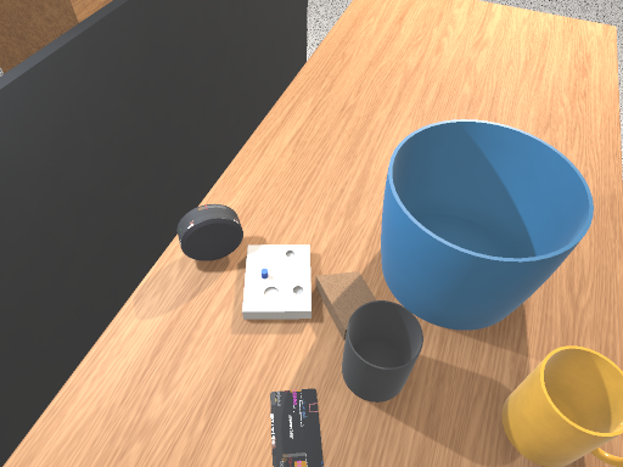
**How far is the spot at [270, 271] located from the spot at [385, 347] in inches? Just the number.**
7.0

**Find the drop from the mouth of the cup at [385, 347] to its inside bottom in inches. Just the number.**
3.6

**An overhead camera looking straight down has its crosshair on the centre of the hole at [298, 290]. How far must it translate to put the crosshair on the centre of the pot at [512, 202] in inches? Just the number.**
8.7

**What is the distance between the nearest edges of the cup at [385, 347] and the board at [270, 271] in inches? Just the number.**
2.5

